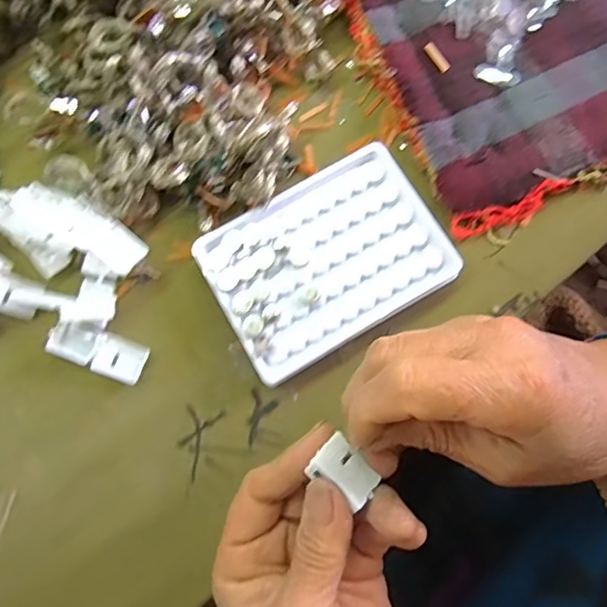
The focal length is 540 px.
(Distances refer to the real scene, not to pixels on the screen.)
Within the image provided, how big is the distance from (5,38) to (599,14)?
39.5 centimetres

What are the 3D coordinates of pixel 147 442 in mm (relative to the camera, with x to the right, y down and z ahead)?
(-87, 77, 312)

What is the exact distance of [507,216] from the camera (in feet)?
1.04

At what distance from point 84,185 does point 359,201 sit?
160mm

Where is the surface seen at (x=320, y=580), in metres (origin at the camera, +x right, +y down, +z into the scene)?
(0.007, 0.105, 0.214)

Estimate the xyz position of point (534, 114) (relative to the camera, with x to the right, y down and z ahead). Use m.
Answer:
(0.144, -0.117, 0.320)

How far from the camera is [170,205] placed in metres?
0.34

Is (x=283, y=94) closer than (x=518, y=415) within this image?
No

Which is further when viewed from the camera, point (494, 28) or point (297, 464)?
point (494, 28)

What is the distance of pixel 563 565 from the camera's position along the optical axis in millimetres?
263

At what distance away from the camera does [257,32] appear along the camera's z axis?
32.5 centimetres

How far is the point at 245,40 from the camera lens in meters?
0.32

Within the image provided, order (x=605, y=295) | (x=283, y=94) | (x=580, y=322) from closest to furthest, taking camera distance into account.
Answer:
1. (x=283, y=94)
2. (x=580, y=322)
3. (x=605, y=295)

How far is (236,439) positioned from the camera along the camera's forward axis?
0.31 meters

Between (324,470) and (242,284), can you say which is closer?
(324,470)

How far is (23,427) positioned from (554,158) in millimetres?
349

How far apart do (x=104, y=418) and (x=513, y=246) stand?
260 millimetres

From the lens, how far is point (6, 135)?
0.35 m

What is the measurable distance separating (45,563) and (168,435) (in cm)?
9.1

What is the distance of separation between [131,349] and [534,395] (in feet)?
0.73

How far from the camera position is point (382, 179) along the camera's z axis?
0.32m

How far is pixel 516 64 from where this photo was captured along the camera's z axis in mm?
326

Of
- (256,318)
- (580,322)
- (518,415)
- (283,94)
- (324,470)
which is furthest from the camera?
(580,322)
